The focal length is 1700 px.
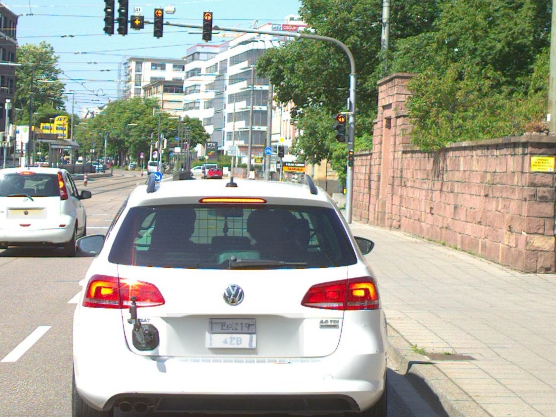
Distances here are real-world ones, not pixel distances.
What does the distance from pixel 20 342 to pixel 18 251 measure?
16.2m

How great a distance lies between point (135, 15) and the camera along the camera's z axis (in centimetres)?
4859

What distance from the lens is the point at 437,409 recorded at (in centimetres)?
1093

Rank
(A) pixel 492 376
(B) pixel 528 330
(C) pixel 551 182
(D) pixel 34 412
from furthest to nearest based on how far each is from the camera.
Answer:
(C) pixel 551 182 > (B) pixel 528 330 > (A) pixel 492 376 > (D) pixel 34 412

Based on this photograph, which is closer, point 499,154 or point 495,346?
point 495,346

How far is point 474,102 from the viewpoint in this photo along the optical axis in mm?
34480

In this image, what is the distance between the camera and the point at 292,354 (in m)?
8.47

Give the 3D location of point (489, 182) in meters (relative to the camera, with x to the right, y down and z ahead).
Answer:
(3.64, -0.44, 29.35)

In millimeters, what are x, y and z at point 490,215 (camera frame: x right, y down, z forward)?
(3614, 128, 29043)

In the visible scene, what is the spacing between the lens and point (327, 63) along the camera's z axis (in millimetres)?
59274

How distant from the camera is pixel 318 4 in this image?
61.0 meters

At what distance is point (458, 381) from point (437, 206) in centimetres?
2528

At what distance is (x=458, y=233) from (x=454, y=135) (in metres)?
1.98

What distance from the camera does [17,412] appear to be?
35.1 feet

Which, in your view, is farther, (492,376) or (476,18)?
(476,18)

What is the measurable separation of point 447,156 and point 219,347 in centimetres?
2685

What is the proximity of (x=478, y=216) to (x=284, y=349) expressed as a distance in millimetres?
22435

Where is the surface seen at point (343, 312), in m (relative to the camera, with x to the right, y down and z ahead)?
(0.33, 0.51, 8.48)

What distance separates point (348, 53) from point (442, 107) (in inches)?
956

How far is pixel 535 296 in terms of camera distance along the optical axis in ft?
65.6

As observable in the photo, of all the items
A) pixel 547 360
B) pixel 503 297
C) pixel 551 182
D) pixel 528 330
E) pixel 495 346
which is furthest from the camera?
pixel 551 182

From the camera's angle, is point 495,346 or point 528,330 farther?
point 528,330

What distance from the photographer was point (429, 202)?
3779cm
